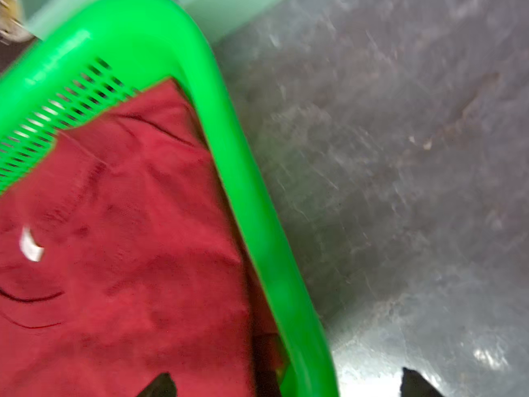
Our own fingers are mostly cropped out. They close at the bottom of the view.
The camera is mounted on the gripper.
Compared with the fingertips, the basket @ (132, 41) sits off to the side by ninety-five millimetres to the left.
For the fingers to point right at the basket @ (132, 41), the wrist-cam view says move up.
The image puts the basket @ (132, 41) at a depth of one hundred sixty-nine millimetres.
